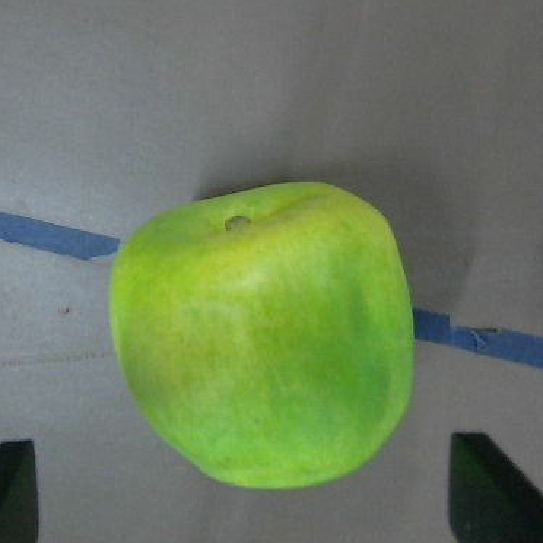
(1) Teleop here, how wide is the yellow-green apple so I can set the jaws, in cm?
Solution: Approx. 7.6 centimetres.
